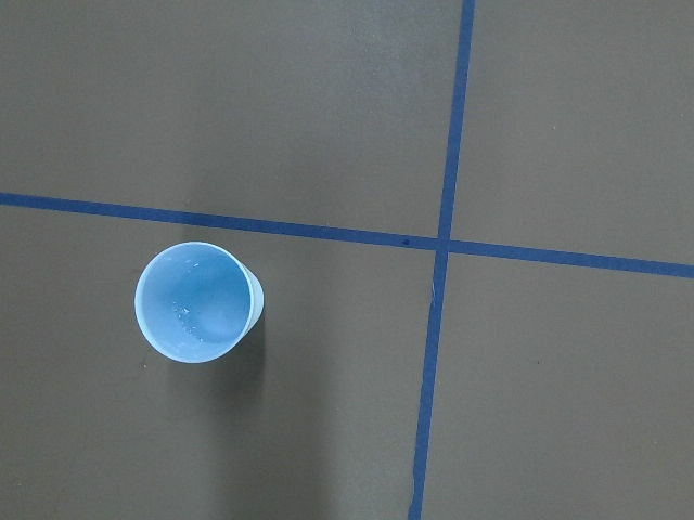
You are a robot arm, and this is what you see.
Prompt: Check whether the distance from the camera to point (492, 309) is below 25 centimetres.
Response: no

Prompt: Range to point (232, 193)? Give it in centimeters. Spell it out.
Response: forty-one centimetres

Prompt: Point (137, 92) is how far from the camera? Give it in centimeters. Spell it out.
Response: forty-two centimetres

Prompt: In this picture, how far from the camera is point (689, 358)? Give it in centimeters. Spell it out.
Response: thirty-nine centimetres

Prompt: How far from the camera would you say point (87, 80) is? Give it in centimeters. Spell it out.
Response: forty-two centimetres

Prompt: Depth to point (444, 372), please. Give it in centimeters. Spell it out.
Response: forty centimetres

Prompt: Find the distance between point (232, 193) and point (444, 372). Give it in centimeters. Spell it out.
Response: twenty-two centimetres

Prompt: What's the depth of point (135, 413) in this frame? Give it in centimeters. Spell it out.
Response: forty centimetres

